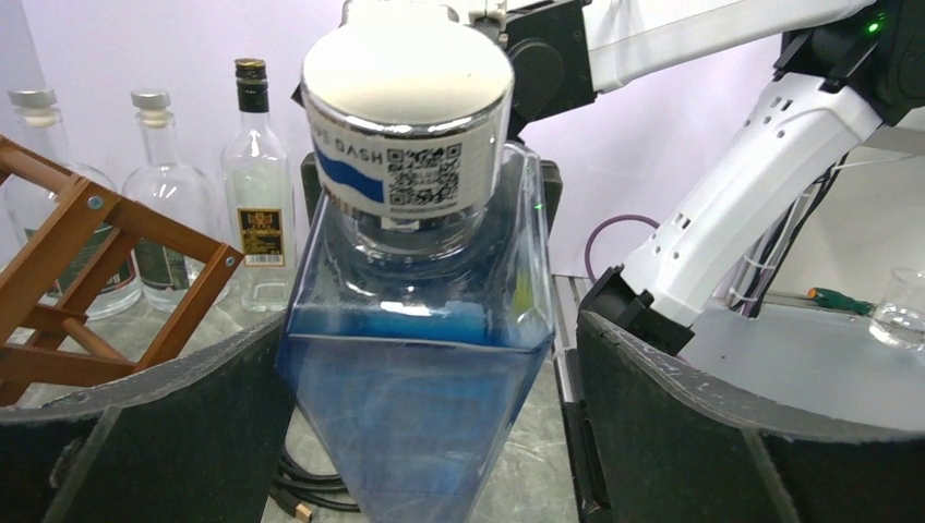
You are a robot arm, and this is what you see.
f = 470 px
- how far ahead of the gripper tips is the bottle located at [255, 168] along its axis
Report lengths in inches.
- around 11.9 inches
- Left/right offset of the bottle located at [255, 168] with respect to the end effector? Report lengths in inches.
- 8.3 inches to the left
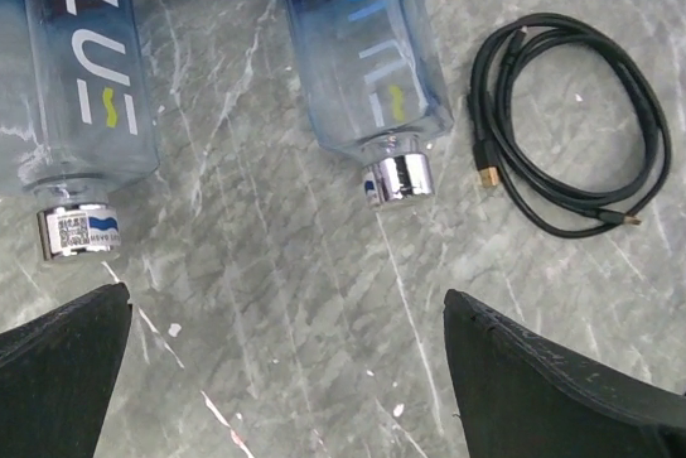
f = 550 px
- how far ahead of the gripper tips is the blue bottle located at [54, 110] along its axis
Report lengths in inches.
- around 3.5 inches
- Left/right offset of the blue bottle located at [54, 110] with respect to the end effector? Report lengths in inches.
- 3.7 inches to the left
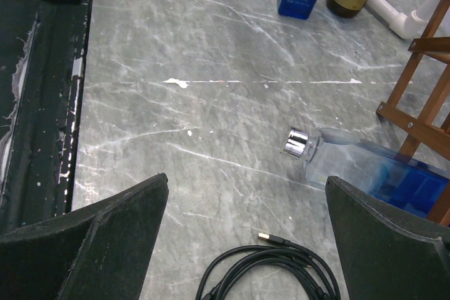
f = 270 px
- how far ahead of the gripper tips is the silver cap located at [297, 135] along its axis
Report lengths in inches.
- around 4.7 inches
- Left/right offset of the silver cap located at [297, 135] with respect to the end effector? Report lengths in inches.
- 2.0 inches to the right
